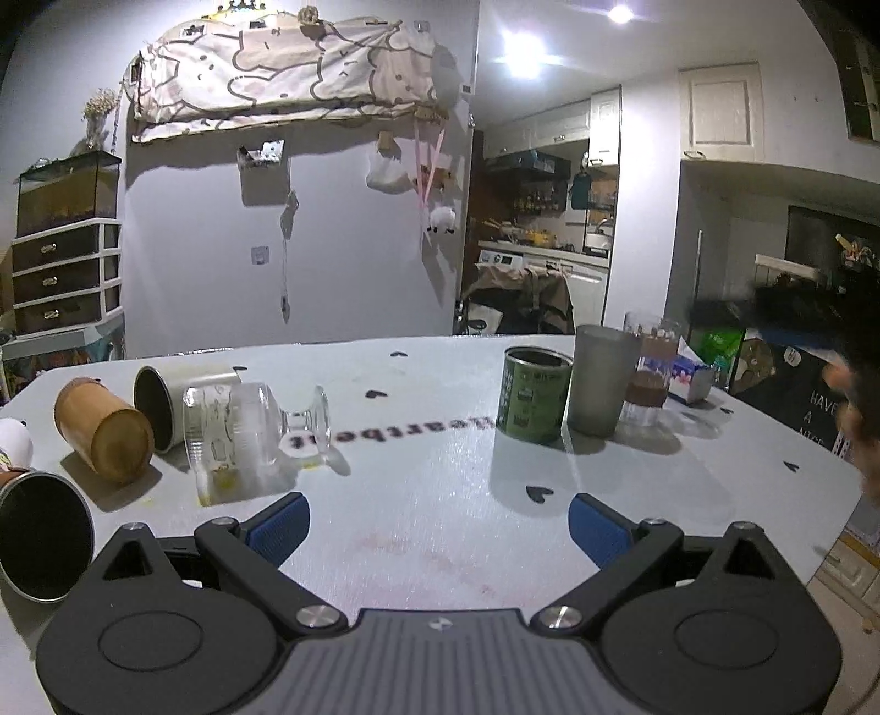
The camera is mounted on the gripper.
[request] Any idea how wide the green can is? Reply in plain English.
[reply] I'd say 68 mm.
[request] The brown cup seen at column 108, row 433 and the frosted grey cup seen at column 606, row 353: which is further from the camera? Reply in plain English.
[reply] It's the frosted grey cup.
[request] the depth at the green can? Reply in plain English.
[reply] Looks like 387 mm.
